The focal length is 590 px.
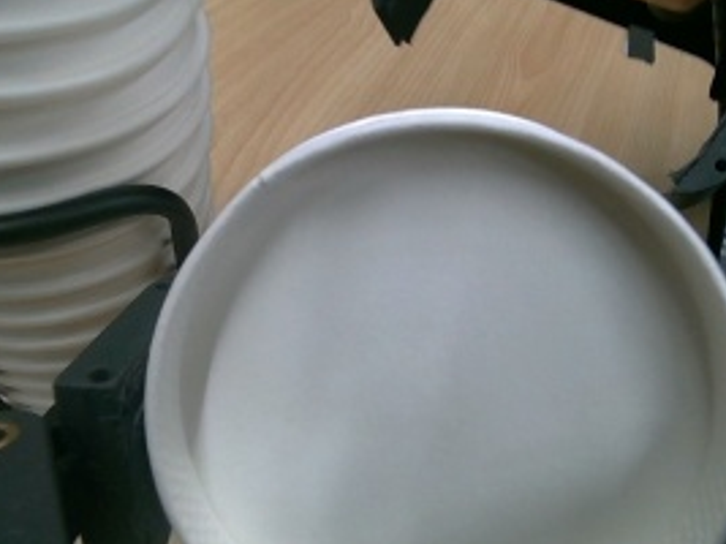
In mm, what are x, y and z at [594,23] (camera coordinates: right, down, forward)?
(181, -195, 458)

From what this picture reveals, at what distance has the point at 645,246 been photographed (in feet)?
0.23

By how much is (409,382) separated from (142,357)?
3.5cm

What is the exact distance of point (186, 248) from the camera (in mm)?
146

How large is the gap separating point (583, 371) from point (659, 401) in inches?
0.40

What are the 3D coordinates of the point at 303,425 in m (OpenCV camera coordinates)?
(-0.008, 0.020, 0.076)

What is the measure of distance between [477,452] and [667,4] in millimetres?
191

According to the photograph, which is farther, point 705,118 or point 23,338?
point 705,118

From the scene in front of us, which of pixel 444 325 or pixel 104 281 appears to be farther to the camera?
pixel 104 281

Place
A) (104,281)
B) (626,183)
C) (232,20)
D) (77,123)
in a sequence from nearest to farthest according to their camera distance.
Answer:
(626,183) < (77,123) < (104,281) < (232,20)

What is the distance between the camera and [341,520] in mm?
77

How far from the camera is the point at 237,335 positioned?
0.07m

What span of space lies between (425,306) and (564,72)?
38.9cm

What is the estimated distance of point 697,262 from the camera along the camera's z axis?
0.224 feet

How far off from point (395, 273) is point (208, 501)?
3.8cm

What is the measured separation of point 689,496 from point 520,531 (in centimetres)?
2.1

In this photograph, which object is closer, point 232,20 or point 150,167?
point 150,167

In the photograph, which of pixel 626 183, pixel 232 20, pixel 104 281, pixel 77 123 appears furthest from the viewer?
pixel 232 20

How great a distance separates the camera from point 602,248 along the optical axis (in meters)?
0.07

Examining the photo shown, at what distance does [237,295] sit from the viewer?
74mm

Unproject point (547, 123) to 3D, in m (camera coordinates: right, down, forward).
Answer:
(0.117, -0.094, 0.372)

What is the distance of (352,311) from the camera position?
0.07 m

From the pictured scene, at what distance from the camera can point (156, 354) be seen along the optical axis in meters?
0.07
